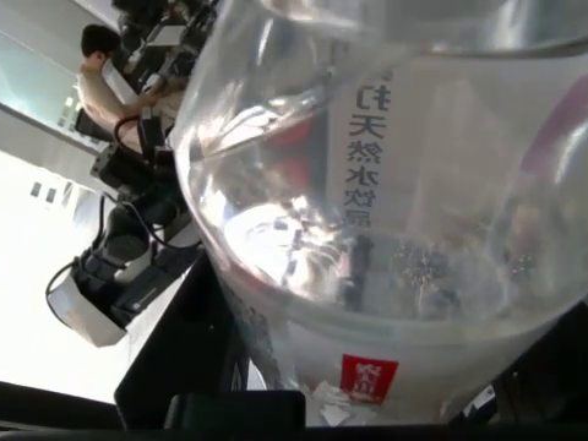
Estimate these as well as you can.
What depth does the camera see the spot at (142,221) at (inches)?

21.6 inches

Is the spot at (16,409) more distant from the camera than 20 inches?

no

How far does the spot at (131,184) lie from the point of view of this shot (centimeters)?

53.2 centimeters

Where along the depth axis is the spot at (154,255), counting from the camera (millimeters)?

577 millimeters

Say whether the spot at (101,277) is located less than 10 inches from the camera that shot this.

no

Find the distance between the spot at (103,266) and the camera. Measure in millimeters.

580 millimeters

